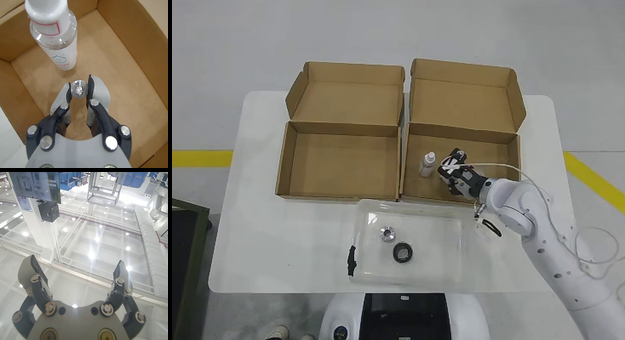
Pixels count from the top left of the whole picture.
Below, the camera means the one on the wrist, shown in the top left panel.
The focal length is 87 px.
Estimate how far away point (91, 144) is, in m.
0.057
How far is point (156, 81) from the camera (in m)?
0.151
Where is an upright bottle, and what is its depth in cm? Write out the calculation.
Pixel: (56, 39)
Endpoints: (30, 33), (77, 23)
Span in pixels = sqrt((77 - 30)**2 + (33 - 23)**2) = 48 px
Real span ~ 3.9 cm
Distance = focal length * real span / span in pixels = 87 * 3.9 / 48 = 7.1 cm
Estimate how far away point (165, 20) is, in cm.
11.2
